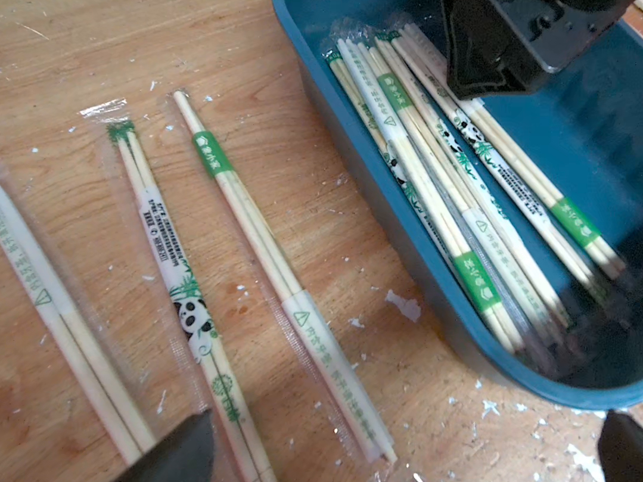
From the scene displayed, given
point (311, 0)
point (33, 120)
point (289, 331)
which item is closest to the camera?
point (289, 331)

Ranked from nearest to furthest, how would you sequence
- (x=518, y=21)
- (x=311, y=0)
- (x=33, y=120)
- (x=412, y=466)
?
(x=518, y=21), (x=412, y=466), (x=311, y=0), (x=33, y=120)

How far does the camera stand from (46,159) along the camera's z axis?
0.233 m

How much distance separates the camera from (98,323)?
0.657 feet

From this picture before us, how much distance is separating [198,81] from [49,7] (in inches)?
4.15

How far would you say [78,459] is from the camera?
0.181 m

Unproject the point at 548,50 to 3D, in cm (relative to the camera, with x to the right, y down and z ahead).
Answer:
(8.6, -6.8, 13.3)

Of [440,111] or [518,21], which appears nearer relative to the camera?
[518,21]

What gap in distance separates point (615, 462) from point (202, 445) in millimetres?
91

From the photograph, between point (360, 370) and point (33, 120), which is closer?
point (360, 370)

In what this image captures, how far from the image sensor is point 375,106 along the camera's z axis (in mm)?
223

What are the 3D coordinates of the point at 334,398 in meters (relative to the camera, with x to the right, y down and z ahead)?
(0.007, 0.062, 0.179)

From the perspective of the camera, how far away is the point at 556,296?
184mm

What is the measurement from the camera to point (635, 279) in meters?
0.187

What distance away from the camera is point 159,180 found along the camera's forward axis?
0.226m

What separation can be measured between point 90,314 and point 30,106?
12.0 cm

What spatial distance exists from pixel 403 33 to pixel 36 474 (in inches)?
10.69

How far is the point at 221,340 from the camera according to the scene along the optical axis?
0.638 feet

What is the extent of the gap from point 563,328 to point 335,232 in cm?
12.2

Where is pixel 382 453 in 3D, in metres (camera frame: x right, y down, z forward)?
(0.027, 0.082, 0.171)

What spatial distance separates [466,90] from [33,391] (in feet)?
0.749

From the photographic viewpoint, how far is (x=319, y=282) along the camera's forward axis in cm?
20.2

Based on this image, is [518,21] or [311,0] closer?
[518,21]
